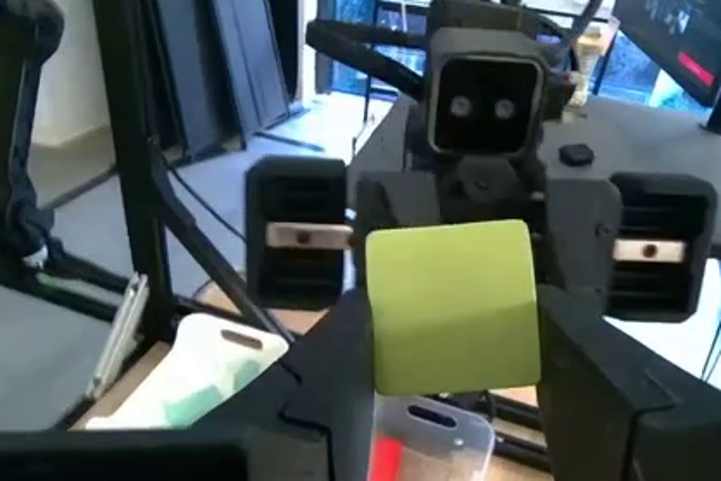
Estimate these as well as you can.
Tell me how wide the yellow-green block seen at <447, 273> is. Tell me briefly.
The real width of the yellow-green block seen at <447, 273> is roughly 1.1 inches.
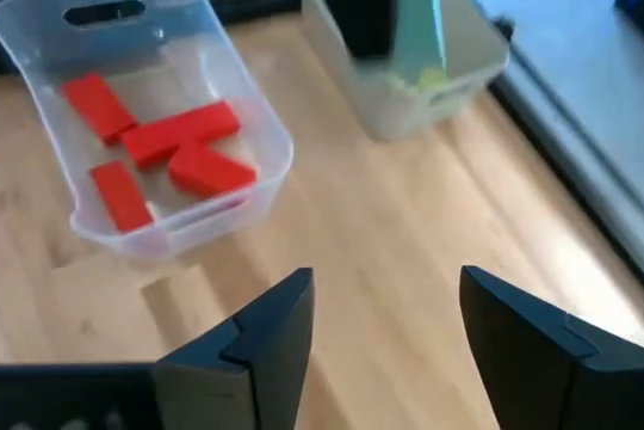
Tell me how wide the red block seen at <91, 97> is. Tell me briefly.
The real width of the red block seen at <91, 97> is roughly 1.2 inches.
